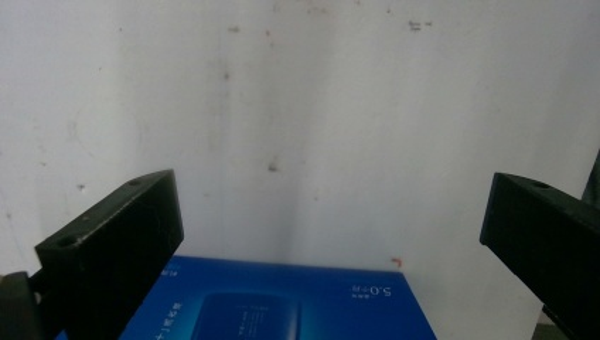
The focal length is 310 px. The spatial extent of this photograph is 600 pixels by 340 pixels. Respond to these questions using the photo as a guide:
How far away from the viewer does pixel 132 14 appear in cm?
20.9

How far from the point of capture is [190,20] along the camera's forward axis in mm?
211

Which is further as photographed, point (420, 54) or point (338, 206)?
point (338, 206)

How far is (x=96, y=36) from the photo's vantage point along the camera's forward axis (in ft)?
0.698

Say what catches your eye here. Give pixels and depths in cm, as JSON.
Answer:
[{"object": "carton", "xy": [283, 303], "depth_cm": 21.4}]

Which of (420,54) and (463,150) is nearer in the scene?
(420,54)

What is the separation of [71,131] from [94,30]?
0.076 meters

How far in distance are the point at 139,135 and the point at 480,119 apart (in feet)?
0.853

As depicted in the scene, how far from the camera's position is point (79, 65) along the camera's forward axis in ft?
0.716

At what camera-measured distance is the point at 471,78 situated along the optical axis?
0.224 metres

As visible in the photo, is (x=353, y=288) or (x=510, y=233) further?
(x=353, y=288)

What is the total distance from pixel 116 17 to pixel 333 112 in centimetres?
16.4

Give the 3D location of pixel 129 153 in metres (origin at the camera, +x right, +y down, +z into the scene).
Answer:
(-0.132, -0.013, 0.237)

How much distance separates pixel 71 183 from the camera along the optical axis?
0.797 feet

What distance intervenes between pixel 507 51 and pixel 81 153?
1.073 ft

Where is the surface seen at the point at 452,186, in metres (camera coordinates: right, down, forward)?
(0.123, 0.013, 0.247)

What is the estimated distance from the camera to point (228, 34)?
0.214m

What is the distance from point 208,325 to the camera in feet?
0.624
